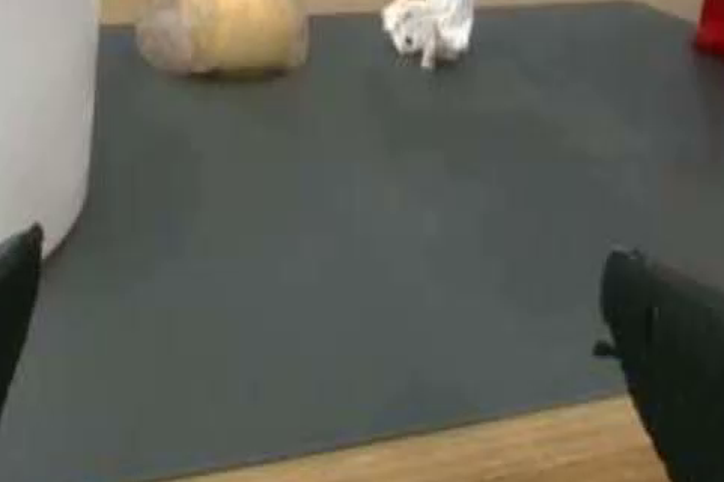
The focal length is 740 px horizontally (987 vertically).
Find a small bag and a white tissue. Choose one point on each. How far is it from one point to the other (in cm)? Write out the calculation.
Small bag: at (226, 12), depth ≈ 41.7 cm
White tissue: at (431, 27), depth ≈ 46.2 cm
Gap across the image ≈ 12.7 cm
Depth gap = 46.2 − 41.7 = 4.5 cm
Distance = √(gap across the image² + depth gap²) = √(12.7² + 4.5²) = 13.5 cm
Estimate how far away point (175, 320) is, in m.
0.24
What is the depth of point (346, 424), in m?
0.20
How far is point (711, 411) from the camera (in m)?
0.10
